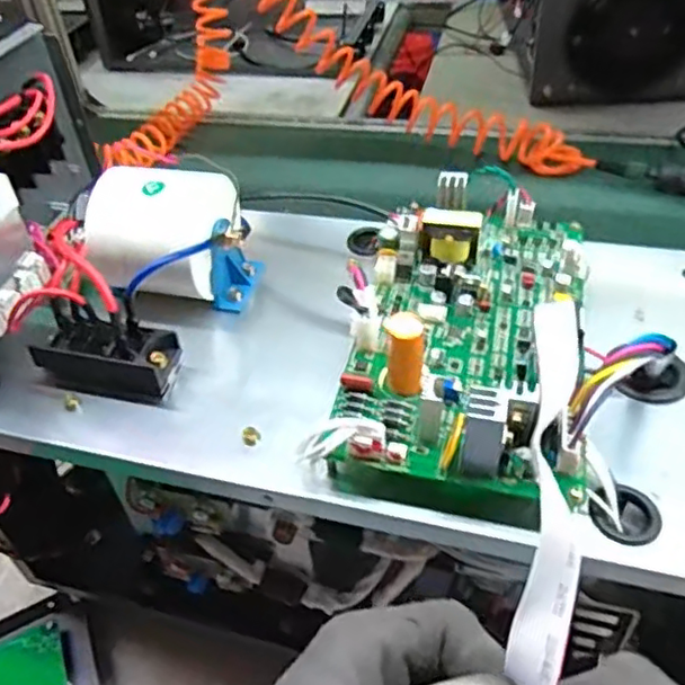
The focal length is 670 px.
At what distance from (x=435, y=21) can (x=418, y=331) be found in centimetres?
144.8

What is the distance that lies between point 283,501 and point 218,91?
99.9cm

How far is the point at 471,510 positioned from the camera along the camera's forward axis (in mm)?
348

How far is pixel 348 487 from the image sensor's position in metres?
0.348

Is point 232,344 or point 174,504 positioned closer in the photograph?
point 174,504

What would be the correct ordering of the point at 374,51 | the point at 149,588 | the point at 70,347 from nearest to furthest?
1. the point at 70,347
2. the point at 149,588
3. the point at 374,51

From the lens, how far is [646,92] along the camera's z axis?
1.107 m

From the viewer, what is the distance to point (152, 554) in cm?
50.6

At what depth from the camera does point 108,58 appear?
1402mm

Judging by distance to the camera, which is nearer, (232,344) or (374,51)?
(232,344)

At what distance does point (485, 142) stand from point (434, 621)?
84.8 centimetres

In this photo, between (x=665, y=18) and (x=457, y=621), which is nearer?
(x=457, y=621)

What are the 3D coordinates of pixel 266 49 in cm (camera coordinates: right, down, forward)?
(-16.6, -63.8, 141.0)

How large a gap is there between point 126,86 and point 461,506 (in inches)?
55.03

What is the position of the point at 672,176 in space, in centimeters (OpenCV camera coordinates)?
(43.8, -22.4, 90.7)

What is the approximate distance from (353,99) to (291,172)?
27.1 centimetres

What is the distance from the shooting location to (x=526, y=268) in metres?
0.409

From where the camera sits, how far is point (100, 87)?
1429mm

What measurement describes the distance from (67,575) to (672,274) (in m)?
0.478

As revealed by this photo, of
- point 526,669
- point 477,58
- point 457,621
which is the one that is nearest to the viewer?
point 526,669

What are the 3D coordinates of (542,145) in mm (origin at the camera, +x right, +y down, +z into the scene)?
(288, -286, 970)

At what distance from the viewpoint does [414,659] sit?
0.271 meters

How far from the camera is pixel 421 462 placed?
1.045 feet
